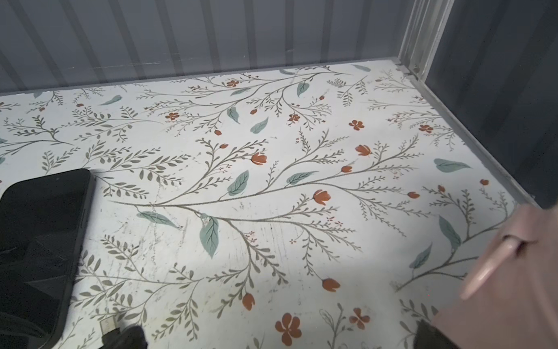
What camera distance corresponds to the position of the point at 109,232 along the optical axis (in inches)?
8.70

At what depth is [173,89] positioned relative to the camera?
14.45 inches

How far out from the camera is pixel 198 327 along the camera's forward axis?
0.171 m

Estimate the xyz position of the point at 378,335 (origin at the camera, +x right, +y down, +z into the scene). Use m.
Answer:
(0.062, 0.093, 0.164)

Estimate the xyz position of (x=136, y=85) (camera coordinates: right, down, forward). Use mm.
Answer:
(-192, -111, 378)

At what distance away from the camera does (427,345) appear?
85 millimetres

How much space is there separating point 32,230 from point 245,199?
164 millimetres

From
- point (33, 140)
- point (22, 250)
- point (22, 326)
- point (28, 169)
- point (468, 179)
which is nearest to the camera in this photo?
point (22, 326)

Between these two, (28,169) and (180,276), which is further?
(28,169)

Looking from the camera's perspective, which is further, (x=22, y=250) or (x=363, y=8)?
(x=363, y=8)

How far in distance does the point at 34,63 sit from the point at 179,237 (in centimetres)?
37.1

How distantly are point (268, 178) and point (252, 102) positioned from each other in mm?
123

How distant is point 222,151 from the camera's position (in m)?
0.284

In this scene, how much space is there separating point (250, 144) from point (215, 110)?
0.075 metres

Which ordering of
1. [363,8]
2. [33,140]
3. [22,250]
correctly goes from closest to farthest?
[22,250], [33,140], [363,8]

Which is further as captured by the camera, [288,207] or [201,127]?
[201,127]

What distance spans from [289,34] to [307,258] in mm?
329

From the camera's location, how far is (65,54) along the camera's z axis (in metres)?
0.392

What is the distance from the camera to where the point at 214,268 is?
0.647 feet

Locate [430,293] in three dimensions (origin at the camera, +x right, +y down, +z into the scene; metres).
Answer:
(0.104, 0.076, 0.180)

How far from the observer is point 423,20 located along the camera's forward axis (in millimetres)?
402

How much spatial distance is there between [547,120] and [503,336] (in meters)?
0.266

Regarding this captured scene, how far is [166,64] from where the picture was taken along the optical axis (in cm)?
42.0
